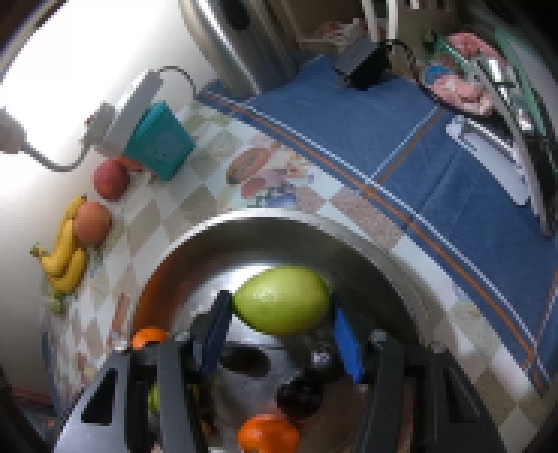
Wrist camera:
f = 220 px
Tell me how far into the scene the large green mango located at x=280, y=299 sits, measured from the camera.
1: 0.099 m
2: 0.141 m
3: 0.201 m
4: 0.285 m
1

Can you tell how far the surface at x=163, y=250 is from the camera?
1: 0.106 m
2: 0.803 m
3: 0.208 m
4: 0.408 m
3

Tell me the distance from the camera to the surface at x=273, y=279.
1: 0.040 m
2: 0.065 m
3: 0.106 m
3

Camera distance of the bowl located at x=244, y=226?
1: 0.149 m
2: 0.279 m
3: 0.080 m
1

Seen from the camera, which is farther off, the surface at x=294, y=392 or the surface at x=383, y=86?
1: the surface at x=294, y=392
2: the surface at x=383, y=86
2

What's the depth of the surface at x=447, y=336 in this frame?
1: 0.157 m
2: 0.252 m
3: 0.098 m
3

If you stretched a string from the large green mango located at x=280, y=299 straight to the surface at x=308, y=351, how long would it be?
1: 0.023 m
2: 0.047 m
2

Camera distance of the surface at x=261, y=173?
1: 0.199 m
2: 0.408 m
1

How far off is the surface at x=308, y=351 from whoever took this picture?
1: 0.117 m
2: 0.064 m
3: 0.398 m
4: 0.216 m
1

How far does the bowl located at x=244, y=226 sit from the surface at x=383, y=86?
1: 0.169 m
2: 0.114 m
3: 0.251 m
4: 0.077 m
3

